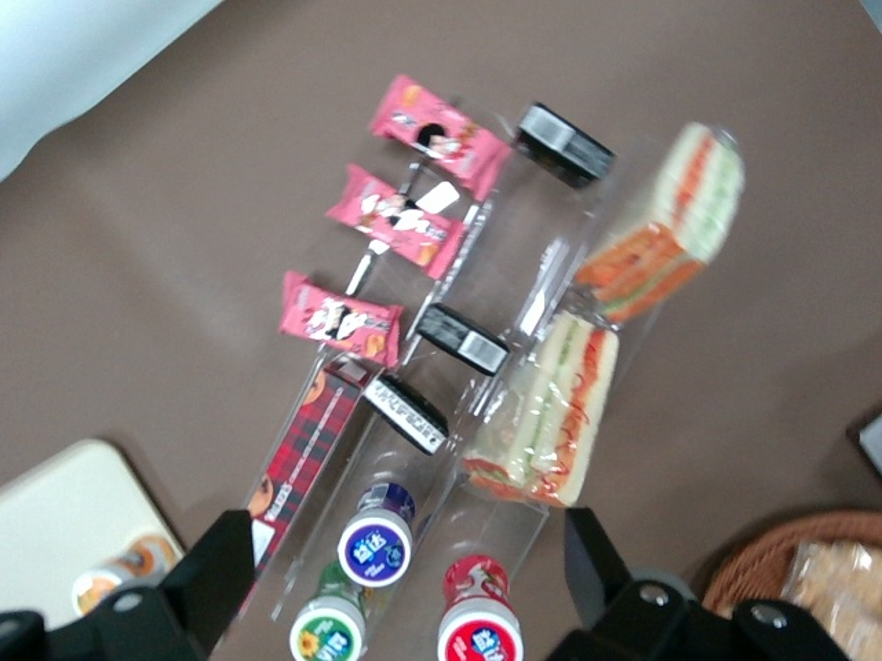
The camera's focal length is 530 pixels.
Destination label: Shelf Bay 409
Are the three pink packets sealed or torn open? Sealed
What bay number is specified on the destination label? Bay 409
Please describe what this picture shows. A robot gripper's view looks down on a brown surface where clear plastic trays hold packaged snacks, sandwiches, small dark boxes and white-capped containers.
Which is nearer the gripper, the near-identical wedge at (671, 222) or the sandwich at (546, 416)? The sandwich.
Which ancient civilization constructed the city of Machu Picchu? The Inca civilization
